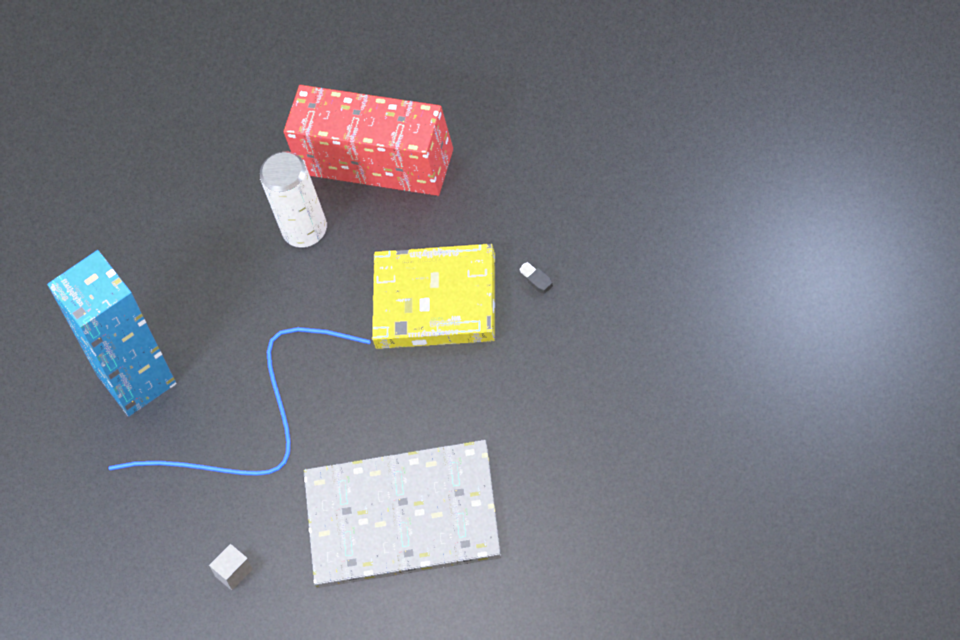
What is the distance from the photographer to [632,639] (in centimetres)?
331.3

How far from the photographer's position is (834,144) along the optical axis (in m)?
3.572

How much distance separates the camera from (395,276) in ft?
11.628

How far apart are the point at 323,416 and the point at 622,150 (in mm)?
472

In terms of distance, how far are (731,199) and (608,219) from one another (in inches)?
5.61

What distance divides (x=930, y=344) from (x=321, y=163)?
73.9cm

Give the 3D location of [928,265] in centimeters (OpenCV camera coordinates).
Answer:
(50.2, -6.1, 347.9)

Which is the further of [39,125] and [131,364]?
[39,125]

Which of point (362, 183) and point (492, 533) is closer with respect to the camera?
point (492, 533)

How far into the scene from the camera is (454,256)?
354.6 cm

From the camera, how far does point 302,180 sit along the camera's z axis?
3.499m

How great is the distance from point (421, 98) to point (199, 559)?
632mm

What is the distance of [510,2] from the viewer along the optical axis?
12.247ft

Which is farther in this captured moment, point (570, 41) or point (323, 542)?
point (570, 41)

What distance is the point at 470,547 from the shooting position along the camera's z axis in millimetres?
3380

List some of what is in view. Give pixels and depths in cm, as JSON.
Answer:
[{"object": "plug", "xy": [537, 278], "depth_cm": 352.9}, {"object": "block", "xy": [231, 567], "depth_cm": 339.0}]

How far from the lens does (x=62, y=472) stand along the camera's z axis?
351.2 centimetres

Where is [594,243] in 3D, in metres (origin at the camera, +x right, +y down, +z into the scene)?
(0.131, -0.088, 3.555)
